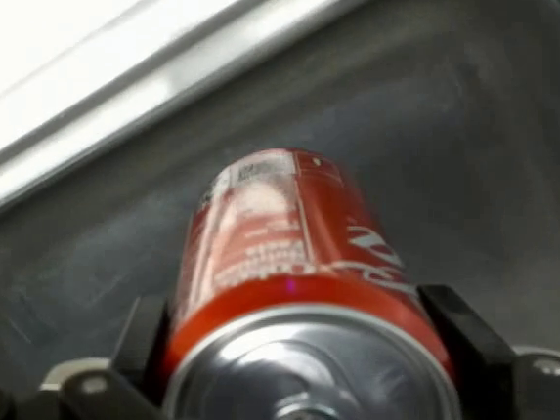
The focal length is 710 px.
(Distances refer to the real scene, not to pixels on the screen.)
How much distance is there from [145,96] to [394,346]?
0.197m

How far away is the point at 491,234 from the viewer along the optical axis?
1.454 feet

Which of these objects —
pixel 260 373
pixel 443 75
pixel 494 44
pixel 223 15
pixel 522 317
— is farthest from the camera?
pixel 522 317

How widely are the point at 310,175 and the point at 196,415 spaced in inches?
2.97

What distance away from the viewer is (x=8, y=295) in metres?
0.452

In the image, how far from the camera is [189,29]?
28.6 cm

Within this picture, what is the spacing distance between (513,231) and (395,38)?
0.428 ft

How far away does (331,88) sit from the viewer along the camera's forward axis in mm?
418

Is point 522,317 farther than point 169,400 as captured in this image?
Yes

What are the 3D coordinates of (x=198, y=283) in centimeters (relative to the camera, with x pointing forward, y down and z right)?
(14.8, 1.5, -1.7)

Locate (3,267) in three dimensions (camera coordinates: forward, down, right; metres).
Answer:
(0.446, 0.037, -0.181)

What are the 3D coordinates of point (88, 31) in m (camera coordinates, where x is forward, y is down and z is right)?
(0.288, -0.073, -0.078)

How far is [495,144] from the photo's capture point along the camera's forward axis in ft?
1.355

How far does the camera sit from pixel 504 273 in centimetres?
44.6

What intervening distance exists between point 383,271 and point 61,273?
35.0 cm

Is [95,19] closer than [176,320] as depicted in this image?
No

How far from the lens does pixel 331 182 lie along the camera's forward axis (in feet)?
0.620

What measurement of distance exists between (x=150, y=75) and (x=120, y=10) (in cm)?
2.8

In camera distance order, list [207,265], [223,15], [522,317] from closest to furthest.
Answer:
1. [207,265]
2. [223,15]
3. [522,317]

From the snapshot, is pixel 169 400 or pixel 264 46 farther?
pixel 264 46

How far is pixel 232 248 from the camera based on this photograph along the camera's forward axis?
154 millimetres

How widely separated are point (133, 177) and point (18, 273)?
10.4 cm

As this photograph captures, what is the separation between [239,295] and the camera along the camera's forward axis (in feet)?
0.442
